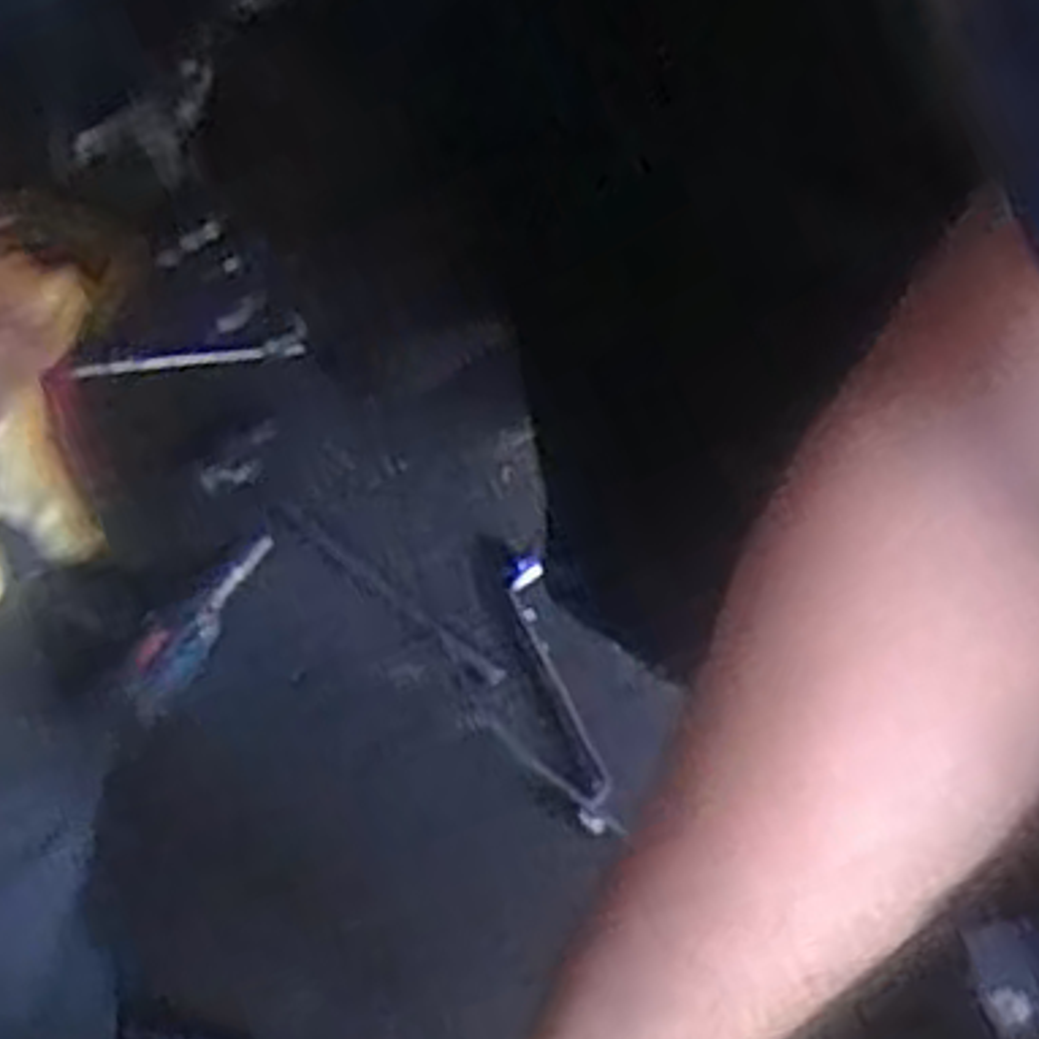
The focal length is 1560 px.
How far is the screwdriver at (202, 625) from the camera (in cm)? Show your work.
Edge pixels: (264, 530), (143, 720)
True span parallel to the image plane ≈ 19.6 cm
Apparent span = √((264 − 143)² + (720 − 530)²) = 225 px
Distance = focal length × true span ÷ apparent span = 1560 × 19.6 ÷ 225 = 135.9 cm
